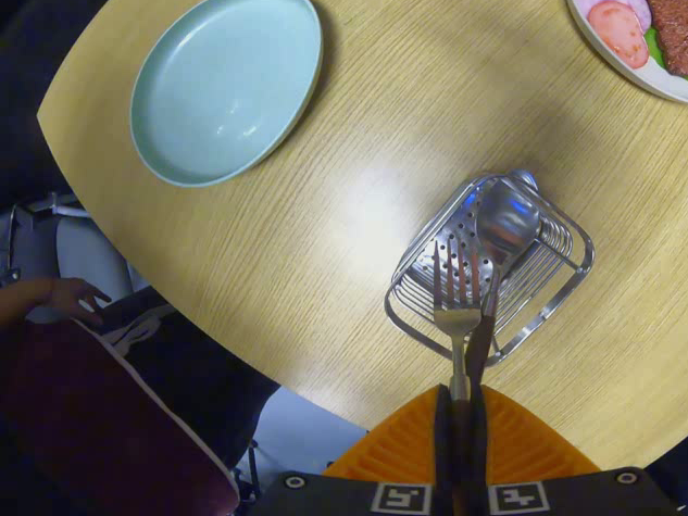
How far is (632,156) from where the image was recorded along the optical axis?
0.200 m

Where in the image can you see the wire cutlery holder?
(550, 289)

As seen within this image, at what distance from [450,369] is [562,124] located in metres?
0.256

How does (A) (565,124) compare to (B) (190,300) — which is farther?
(B) (190,300)

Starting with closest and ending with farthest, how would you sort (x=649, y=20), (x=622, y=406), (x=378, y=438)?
(x=378, y=438), (x=649, y=20), (x=622, y=406)

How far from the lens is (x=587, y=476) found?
0.054m

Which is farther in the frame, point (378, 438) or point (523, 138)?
point (523, 138)

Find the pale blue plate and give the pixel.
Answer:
[226,83]

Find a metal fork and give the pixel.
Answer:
(459, 284)

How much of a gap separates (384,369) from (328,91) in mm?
273

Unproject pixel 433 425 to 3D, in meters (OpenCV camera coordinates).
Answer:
(0.025, 0.065, 0.105)

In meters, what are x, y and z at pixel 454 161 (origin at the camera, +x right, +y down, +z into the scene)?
(0.079, -0.083, 0.245)

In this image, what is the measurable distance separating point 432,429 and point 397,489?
39 millimetres

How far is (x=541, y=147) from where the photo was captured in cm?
22.2

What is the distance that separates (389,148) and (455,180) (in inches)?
2.28

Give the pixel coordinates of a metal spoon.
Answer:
[507,218]

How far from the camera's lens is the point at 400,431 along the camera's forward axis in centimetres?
10.4

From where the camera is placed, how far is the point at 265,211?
29.3cm

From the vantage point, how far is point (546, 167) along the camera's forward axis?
0.737 feet

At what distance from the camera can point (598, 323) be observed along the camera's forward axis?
0.241 meters

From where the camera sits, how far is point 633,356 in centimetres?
23.8
